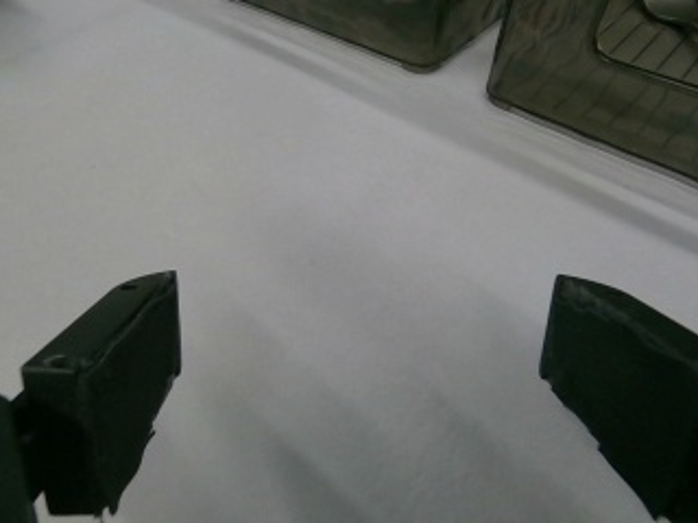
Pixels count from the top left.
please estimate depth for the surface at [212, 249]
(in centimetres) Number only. 15.8
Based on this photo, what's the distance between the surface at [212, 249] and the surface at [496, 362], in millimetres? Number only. 95
